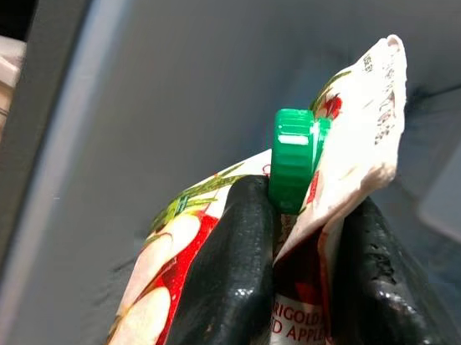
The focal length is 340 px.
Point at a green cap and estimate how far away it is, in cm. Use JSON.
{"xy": [299, 135], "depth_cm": 7.8}
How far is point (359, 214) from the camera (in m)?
0.069
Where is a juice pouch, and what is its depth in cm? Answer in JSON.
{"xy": [151, 306], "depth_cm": 8.8}
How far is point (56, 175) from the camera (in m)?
0.137
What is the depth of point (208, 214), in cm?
10.2
